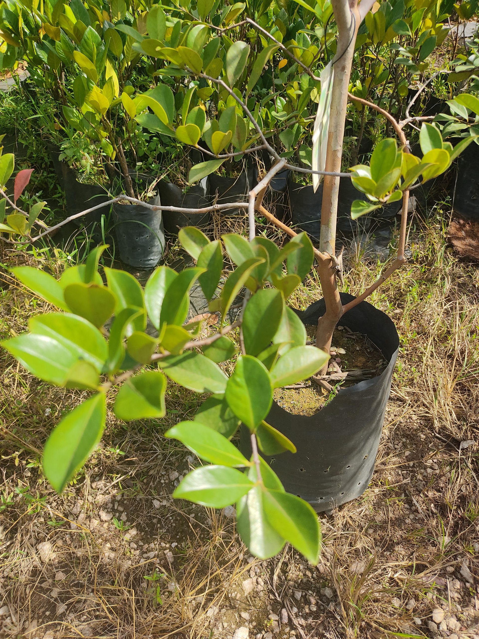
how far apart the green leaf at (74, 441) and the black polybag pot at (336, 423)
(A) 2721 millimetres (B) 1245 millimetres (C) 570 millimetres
C
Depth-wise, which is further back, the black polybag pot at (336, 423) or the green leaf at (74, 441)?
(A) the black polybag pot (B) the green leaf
A
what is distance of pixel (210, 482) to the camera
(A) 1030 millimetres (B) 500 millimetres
B
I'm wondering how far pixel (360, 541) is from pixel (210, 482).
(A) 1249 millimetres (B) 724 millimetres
B
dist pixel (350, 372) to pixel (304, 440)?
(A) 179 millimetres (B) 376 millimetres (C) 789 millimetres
A
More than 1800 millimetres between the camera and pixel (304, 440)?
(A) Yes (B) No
B
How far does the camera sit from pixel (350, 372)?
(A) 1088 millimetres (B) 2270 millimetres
A
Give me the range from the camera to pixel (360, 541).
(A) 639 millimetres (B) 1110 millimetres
B
